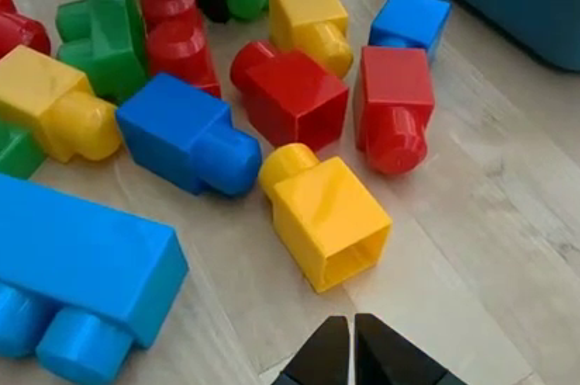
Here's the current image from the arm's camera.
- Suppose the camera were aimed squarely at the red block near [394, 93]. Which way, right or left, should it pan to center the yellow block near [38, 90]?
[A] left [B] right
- A
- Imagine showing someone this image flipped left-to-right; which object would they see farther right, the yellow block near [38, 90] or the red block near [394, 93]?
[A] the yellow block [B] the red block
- A
